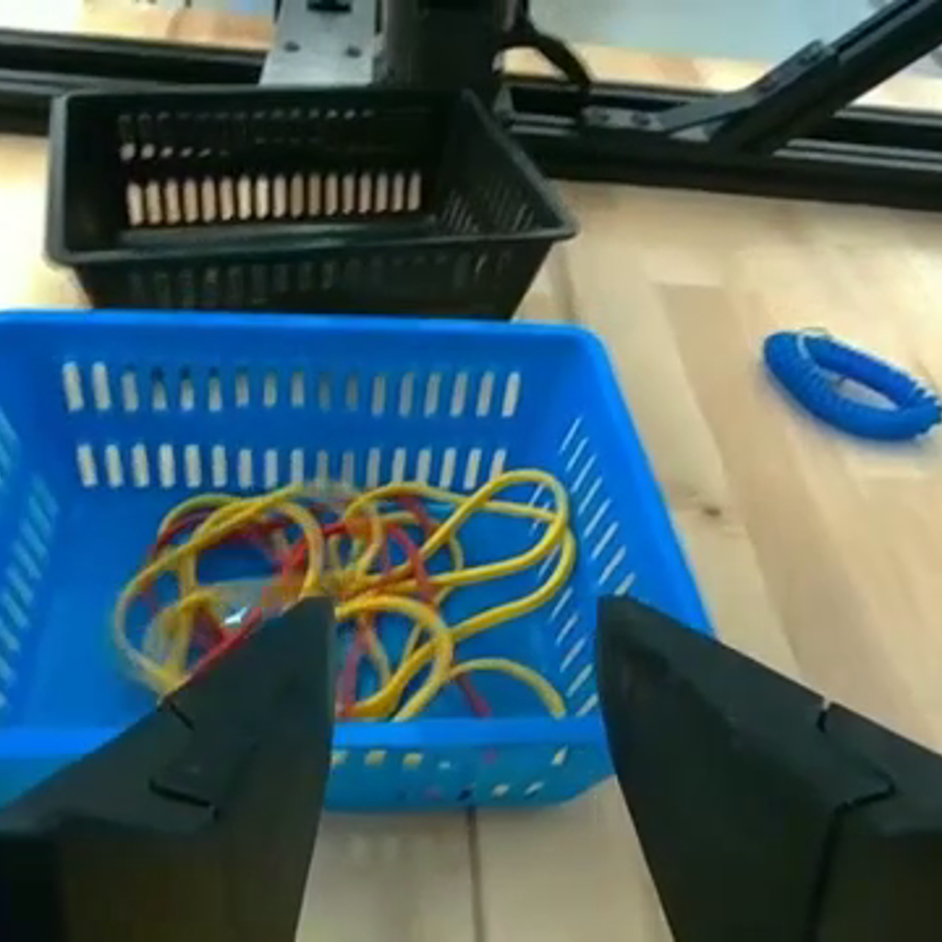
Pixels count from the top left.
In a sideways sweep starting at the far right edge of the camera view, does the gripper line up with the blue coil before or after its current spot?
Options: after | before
before
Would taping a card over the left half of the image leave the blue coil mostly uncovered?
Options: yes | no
yes
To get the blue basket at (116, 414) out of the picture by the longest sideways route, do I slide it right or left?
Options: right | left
right
